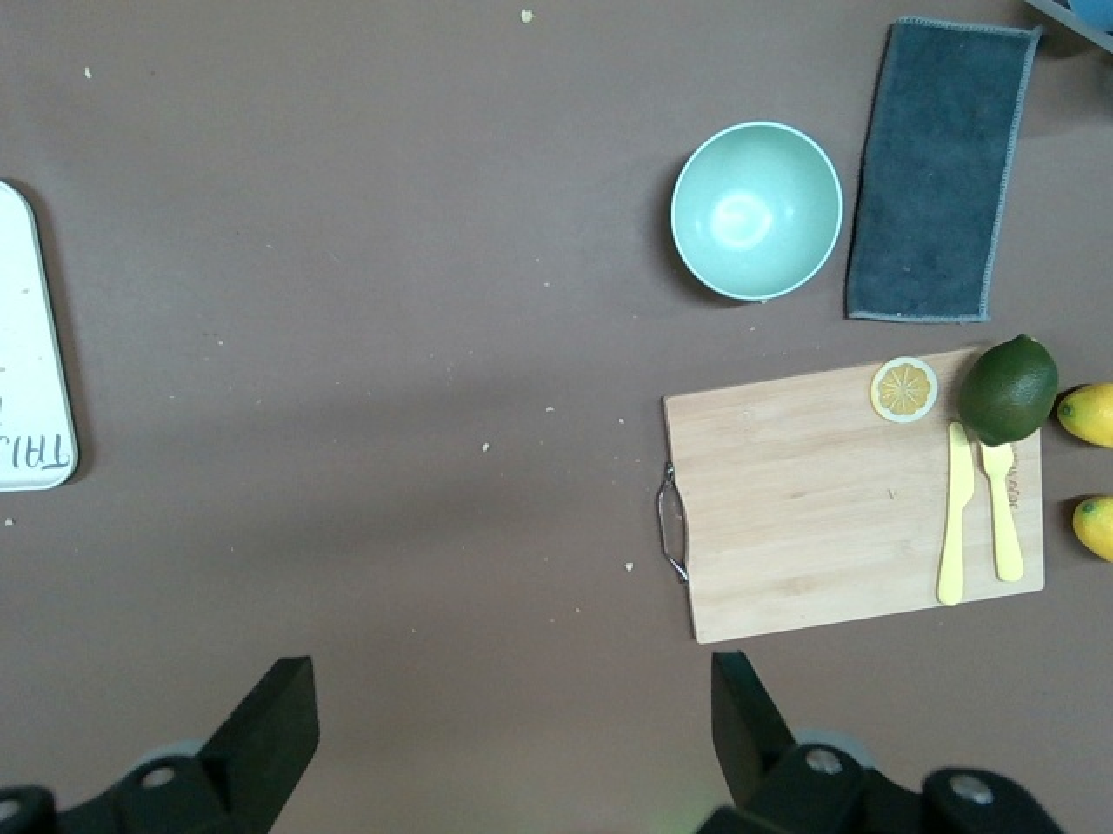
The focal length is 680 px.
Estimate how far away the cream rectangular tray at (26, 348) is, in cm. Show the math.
True size ~ 21.9 cm
Opposite edges: (39, 240), (39, 490)
Size in the image = 490 - 240 = 250 px
Depth = focal length * true size / size in the image = 680 * 21.9 / 250 = 59.6 cm
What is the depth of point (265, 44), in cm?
53.6
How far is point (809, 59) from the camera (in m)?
0.54
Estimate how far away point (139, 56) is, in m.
0.54
